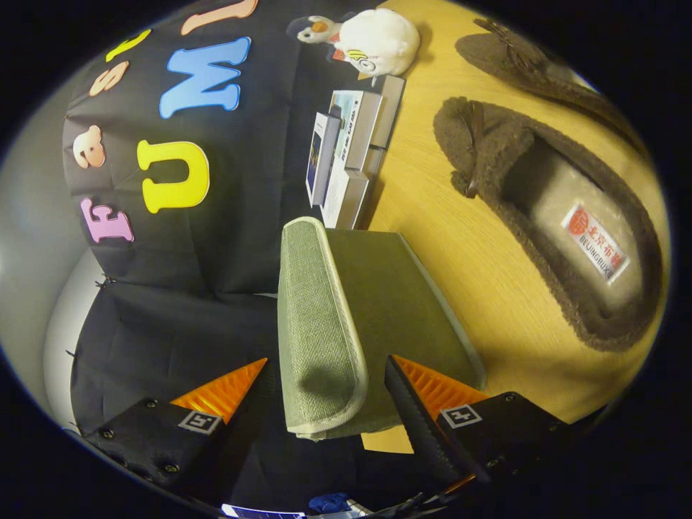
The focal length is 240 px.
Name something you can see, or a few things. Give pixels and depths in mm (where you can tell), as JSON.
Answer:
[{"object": "white plush toy", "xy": [375, 40]}, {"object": "wooden table", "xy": [473, 251], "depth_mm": 227}]

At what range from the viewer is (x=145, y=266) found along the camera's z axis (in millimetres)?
892

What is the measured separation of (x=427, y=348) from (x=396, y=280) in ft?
0.319

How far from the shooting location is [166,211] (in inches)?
29.10

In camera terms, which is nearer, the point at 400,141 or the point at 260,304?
the point at 400,141

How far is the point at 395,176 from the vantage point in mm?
364

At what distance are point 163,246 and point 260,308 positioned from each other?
1.896 ft

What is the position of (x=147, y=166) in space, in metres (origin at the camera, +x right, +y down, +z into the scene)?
(-0.734, -0.422, 0.584)

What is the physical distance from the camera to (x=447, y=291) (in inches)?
10.55

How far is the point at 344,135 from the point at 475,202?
0.278 metres

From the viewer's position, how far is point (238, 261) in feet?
3.231

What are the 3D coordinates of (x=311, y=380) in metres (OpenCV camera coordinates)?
(-0.021, 0.090, 0.134)

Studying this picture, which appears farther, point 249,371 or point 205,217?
point 205,217

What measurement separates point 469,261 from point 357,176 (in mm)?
244

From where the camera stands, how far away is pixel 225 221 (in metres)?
0.840

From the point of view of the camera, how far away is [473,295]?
22.6 centimetres

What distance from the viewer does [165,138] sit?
0.539 meters

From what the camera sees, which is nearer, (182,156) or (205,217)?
(182,156)
